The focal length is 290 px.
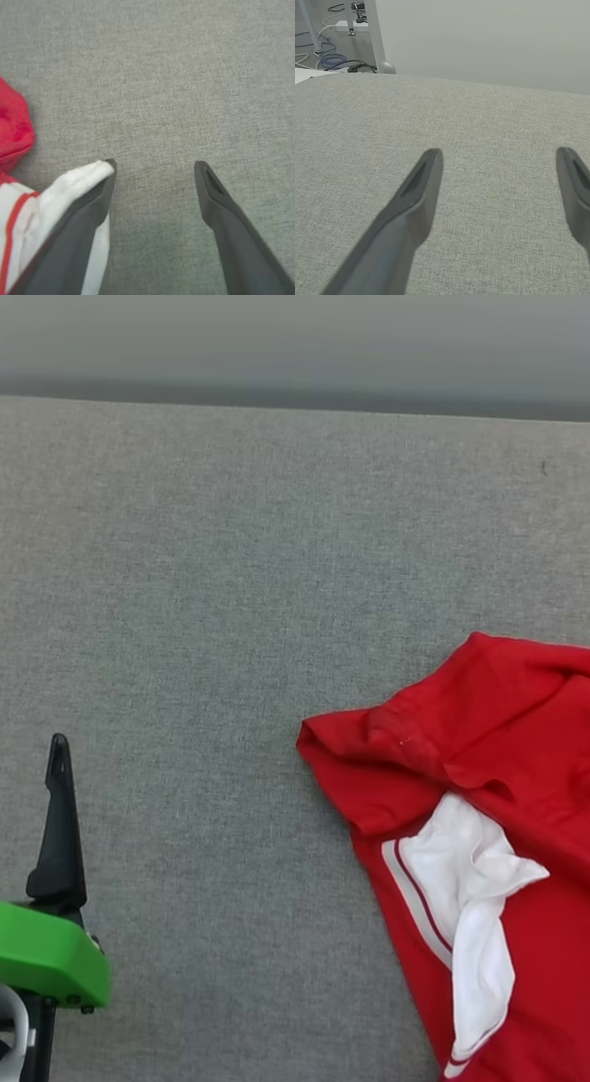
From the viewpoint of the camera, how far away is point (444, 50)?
0.68 metres

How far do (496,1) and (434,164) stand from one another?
575 millimetres

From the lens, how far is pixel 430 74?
2.421 ft

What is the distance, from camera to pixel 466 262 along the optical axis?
22.0 centimetres

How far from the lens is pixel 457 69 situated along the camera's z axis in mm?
703

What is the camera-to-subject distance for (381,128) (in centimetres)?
35.3

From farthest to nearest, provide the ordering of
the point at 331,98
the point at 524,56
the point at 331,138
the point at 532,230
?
the point at 524,56 → the point at 331,98 → the point at 331,138 → the point at 532,230

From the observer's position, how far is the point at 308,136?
1.167ft

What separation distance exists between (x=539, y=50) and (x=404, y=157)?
1.453ft

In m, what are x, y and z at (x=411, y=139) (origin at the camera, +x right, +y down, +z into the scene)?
(-0.034, -0.009, 0.332)

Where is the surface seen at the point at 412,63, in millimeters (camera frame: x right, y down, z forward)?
(-74, -212, 738)

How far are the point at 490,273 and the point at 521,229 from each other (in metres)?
0.04

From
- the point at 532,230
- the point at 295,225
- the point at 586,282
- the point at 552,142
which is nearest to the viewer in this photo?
the point at 586,282

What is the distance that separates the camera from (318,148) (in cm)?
33.4

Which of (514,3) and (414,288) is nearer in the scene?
(414,288)

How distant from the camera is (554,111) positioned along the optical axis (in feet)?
1.20

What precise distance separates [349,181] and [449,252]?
0.12 m

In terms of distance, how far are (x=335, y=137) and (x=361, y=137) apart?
0.099 feet

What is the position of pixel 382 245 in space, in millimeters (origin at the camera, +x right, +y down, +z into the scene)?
(-14, 23, 71)

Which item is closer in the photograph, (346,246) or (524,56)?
(346,246)

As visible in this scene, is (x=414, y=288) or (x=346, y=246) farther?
(x=346, y=246)

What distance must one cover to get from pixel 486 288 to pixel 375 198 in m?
0.12

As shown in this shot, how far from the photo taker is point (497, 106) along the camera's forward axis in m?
0.38
